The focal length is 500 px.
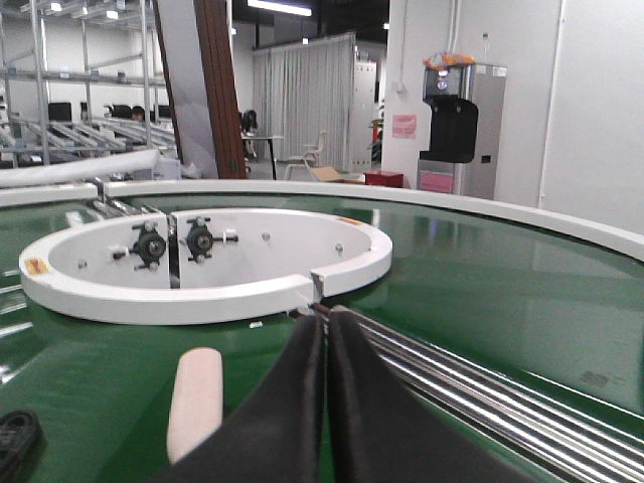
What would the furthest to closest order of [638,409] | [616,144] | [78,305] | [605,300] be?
[616,144] → [605,300] → [78,305] → [638,409]

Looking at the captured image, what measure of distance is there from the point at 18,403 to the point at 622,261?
1019mm

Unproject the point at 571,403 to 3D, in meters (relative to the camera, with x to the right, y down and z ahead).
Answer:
(0.240, 0.172, 0.485)

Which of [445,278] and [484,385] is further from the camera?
[445,278]

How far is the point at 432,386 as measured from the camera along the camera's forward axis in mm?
509

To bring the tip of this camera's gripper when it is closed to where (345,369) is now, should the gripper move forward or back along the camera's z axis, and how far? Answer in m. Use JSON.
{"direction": "back", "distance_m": 0.031}

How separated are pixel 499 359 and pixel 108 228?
0.773 meters

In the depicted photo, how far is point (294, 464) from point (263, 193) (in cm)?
168.3

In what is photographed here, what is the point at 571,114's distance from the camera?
3.286 metres

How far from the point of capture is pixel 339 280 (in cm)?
73.7

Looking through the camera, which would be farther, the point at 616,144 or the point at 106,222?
the point at 616,144

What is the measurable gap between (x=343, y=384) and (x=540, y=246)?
110.7cm

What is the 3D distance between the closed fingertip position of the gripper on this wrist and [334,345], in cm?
2.0

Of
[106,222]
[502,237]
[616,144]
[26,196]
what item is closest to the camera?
[106,222]

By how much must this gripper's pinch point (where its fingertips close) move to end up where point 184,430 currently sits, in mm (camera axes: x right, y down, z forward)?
(-95, 111, 223)

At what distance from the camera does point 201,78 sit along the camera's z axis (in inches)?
80.49

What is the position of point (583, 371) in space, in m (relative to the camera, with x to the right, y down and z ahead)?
(0.285, 0.161, 0.549)

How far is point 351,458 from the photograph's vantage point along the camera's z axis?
0.074 meters

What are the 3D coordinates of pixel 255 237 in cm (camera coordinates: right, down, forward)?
(-16.0, 3.1, 118.1)

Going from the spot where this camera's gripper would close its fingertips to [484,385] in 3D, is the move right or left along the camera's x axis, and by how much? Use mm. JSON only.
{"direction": "right", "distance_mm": 166}

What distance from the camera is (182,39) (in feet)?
6.961

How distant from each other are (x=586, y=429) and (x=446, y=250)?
614 millimetres

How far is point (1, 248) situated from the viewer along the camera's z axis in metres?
0.959

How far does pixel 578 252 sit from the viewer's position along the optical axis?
1048 millimetres

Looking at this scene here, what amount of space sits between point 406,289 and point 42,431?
531 millimetres

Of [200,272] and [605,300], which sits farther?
[200,272]

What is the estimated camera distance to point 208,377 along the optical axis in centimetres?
41.1
